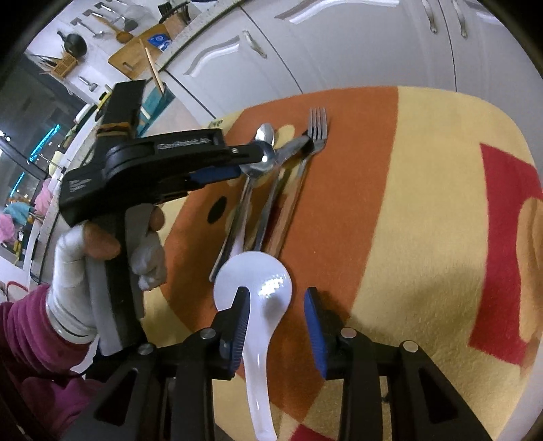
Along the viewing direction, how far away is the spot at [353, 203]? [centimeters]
14 cm

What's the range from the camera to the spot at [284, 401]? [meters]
0.11 m

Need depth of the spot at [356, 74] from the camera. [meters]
0.37 m

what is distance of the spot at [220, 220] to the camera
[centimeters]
22 cm

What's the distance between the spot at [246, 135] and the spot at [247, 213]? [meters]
0.15 m

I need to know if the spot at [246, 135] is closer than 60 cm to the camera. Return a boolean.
true

